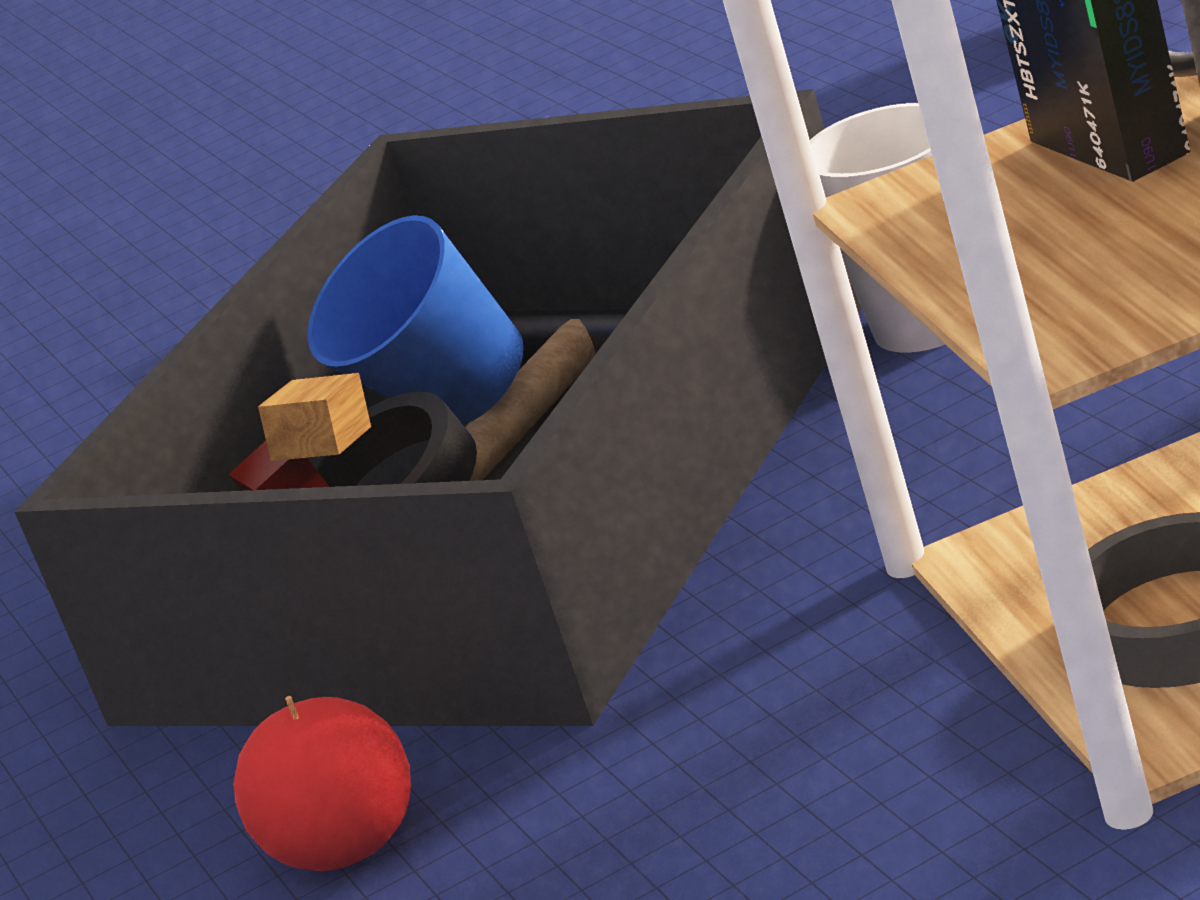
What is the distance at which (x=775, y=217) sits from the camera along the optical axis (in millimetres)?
1519

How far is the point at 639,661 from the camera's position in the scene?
4.485 feet

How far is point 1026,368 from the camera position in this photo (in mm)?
1072

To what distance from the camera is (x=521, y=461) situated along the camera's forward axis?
1.299 metres

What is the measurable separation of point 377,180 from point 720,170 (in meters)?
0.193

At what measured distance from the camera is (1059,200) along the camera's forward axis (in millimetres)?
1225

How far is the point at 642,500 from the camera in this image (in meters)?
1.381

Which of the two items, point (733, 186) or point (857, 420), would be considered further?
point (733, 186)

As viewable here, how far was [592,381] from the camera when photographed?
1.346 m

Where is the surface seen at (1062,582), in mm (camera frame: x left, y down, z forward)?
(-166, 48, 1111)

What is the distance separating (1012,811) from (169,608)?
41.4cm

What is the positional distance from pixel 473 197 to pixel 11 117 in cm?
73.3

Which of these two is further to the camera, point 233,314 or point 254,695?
point 233,314

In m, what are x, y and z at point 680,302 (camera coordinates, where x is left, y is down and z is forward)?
(-0.037, -0.068, 1.423)

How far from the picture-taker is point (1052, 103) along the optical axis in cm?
124.8

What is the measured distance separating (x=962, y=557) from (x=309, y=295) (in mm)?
418
